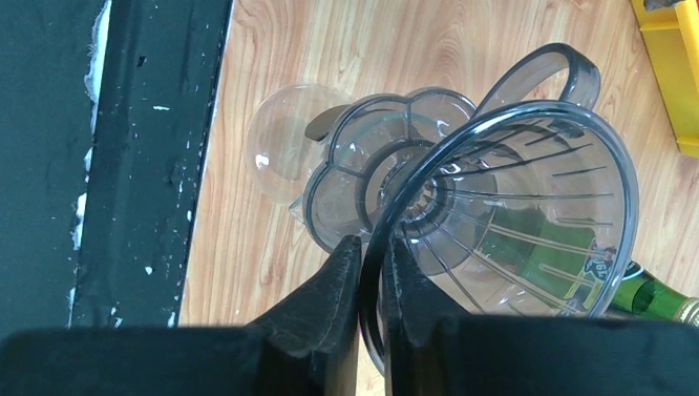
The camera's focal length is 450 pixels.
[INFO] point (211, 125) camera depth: 0.295 metres
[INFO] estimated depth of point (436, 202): 0.184 metres
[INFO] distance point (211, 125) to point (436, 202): 0.174 metres
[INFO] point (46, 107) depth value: 0.253 metres
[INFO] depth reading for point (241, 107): 0.299 metres
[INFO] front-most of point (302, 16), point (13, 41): point (13, 41)
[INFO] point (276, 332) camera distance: 0.074 metres
